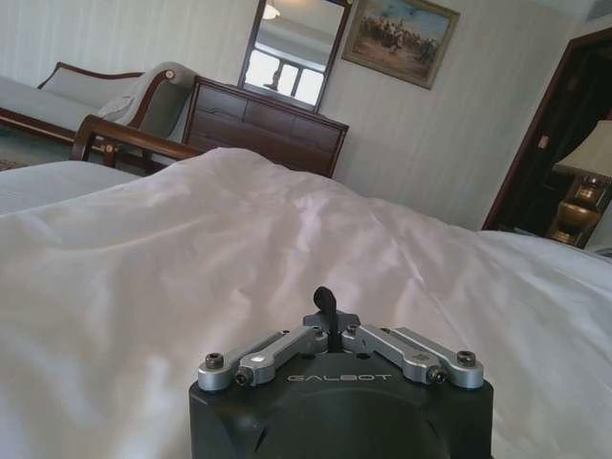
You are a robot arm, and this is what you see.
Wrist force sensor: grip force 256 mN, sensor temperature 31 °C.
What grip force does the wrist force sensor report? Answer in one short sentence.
The grip force is 256 mN.

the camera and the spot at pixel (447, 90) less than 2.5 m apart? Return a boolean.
false

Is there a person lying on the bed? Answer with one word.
No

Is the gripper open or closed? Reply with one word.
Closed

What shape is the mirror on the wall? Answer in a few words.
A tall rectangle

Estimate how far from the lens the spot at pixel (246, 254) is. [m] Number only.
0.5

